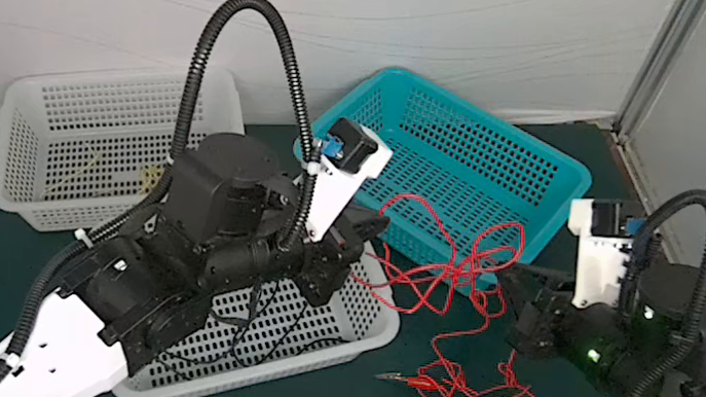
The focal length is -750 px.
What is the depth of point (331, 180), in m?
0.561
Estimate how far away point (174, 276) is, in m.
0.528
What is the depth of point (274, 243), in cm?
56.8
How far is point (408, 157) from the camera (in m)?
1.212
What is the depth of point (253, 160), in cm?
52.3
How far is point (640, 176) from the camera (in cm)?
125.3
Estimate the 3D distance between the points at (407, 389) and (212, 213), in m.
0.546
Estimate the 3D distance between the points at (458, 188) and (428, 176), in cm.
5.1
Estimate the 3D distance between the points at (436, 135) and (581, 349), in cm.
61.9
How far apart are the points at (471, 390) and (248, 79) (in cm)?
57.3
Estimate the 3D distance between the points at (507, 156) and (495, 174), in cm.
3.6
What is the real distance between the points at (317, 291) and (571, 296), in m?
0.212
